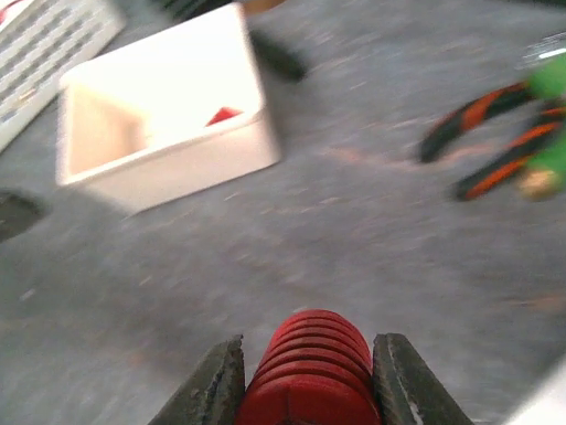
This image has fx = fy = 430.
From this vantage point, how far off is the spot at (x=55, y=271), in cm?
approx. 34.8 cm

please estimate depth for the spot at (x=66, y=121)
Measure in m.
approx. 0.309 m

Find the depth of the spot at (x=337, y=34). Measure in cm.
approx. 37.0 cm

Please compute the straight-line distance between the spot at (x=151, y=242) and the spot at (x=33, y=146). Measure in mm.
approx. 184 mm

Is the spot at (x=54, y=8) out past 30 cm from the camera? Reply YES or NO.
YES

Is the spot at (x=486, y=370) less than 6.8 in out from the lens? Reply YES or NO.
NO

